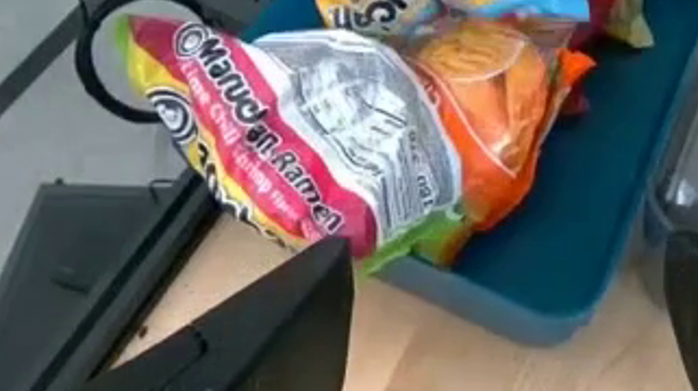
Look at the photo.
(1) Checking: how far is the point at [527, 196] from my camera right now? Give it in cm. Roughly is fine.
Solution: 32 centimetres.
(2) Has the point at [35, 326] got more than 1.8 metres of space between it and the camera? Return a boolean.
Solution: False
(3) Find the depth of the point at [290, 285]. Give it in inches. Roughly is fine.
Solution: 3 inches.
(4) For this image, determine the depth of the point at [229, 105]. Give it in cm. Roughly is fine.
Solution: 24 centimetres.
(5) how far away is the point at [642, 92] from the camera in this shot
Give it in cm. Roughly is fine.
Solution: 33 centimetres.
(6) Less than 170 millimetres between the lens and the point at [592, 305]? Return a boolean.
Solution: False
